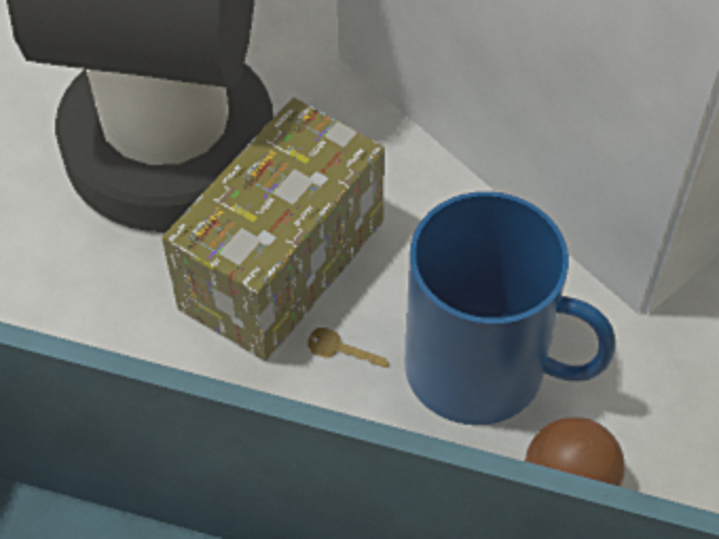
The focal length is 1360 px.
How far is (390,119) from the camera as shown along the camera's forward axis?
92.5cm

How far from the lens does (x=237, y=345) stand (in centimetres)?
82.4

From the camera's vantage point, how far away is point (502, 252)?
0.787 m

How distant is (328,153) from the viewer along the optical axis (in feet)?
2.659

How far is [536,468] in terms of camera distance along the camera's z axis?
0.592 metres

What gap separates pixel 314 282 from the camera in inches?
32.36

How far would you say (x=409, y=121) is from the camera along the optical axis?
924mm

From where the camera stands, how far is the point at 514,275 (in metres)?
0.799
